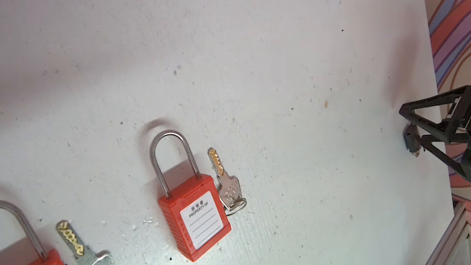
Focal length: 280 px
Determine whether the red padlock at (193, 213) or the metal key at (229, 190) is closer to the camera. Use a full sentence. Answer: Between the red padlock at (193, 213) and the metal key at (229, 190), the one closer to the camera is the red padlock.
